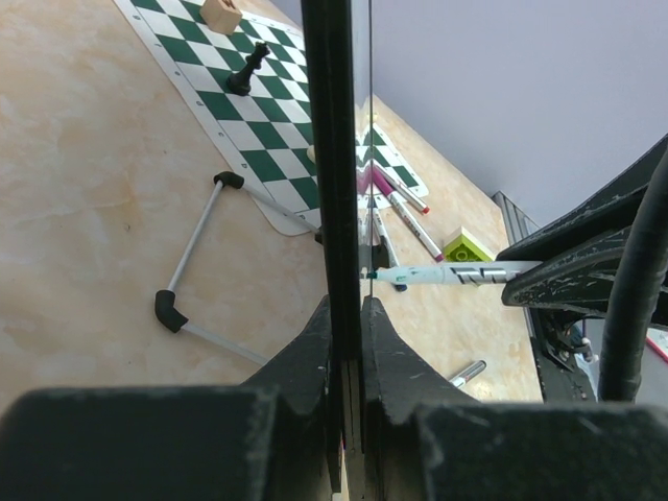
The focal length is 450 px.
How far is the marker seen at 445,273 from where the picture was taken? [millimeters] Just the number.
203
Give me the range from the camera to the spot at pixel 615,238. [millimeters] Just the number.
176
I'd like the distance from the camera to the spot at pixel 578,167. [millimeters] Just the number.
828
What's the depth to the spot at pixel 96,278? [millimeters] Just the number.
249
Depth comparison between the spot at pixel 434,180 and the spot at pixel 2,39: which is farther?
spot at pixel 434,180
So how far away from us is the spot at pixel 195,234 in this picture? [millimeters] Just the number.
308
